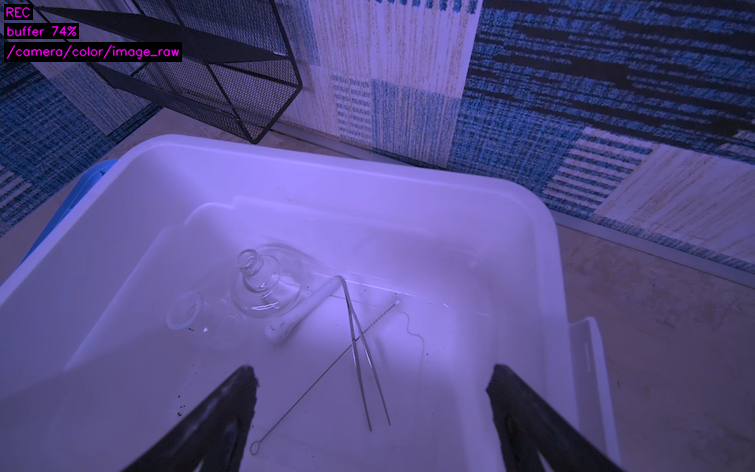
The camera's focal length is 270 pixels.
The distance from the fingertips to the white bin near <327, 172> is 6 inches.
